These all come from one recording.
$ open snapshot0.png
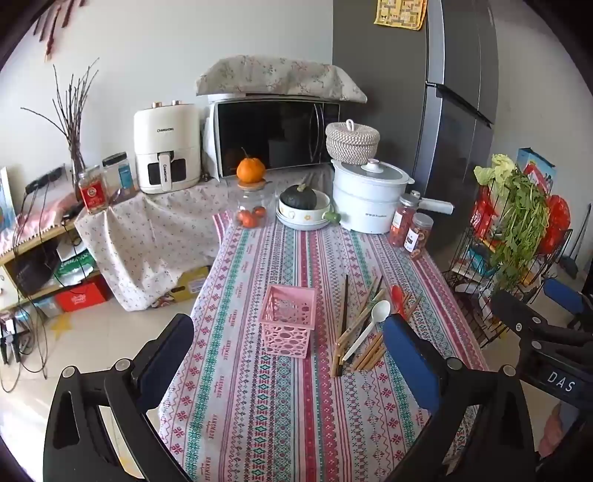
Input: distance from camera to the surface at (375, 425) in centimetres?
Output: 24.2
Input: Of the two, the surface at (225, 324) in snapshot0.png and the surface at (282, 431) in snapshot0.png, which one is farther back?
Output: surface at (225, 324) in snapshot0.png
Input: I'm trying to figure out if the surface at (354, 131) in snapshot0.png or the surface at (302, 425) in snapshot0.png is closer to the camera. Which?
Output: surface at (302, 425) in snapshot0.png
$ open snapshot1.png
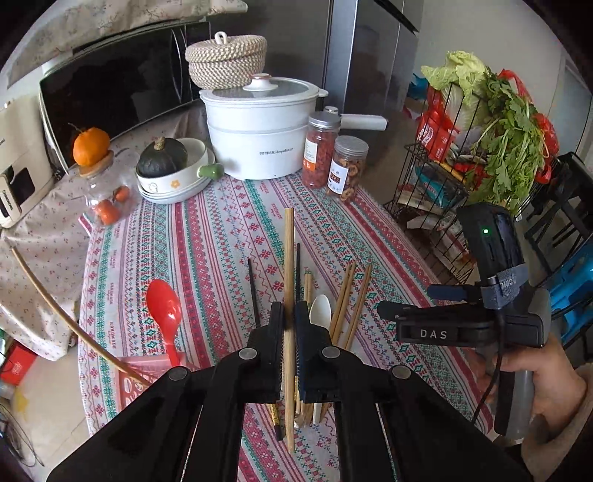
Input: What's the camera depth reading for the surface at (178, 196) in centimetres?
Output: 38.4
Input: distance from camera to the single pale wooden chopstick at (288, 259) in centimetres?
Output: 14.0
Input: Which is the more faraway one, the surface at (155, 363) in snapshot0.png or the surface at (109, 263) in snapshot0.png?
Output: surface at (109, 263) in snapshot0.png
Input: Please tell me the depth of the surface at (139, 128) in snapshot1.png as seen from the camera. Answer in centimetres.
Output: 44.3
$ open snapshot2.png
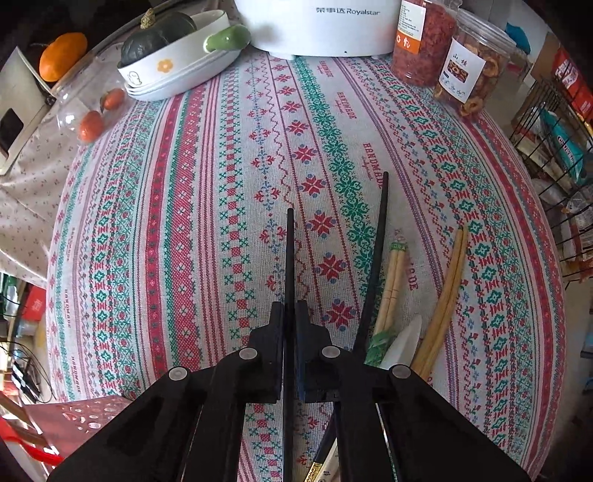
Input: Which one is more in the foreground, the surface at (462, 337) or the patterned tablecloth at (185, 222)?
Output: surface at (462, 337)
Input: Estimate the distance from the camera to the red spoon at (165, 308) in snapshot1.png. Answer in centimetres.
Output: 14.1
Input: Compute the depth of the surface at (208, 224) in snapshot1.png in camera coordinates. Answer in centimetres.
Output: 38.0
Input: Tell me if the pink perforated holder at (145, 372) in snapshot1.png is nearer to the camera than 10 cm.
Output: No
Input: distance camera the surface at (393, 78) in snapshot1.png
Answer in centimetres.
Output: 70.8
